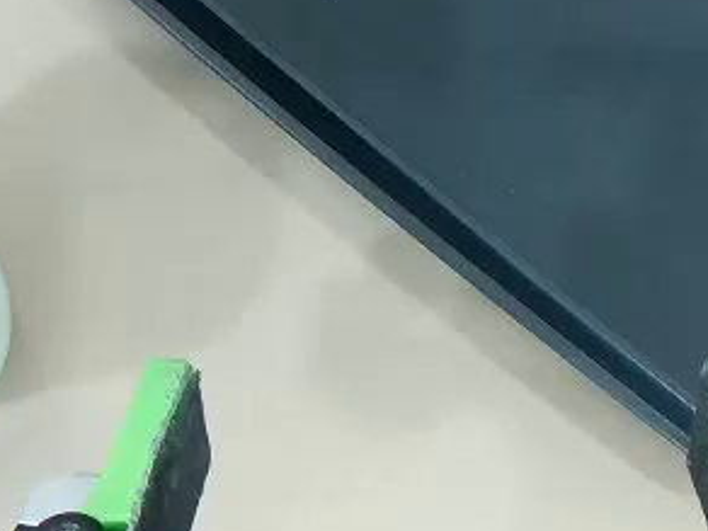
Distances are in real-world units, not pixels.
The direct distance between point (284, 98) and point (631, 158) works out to 11.0 centimetres.
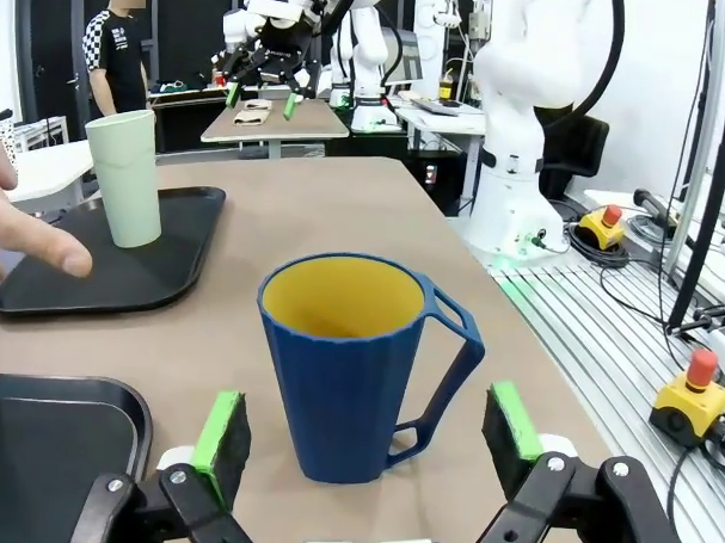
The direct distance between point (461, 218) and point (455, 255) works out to 40.5 centimetres.
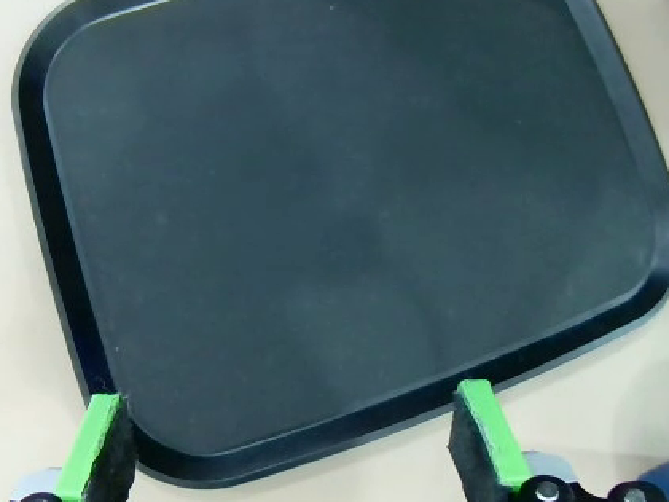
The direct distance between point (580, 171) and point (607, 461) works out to 16.8 centimetres.
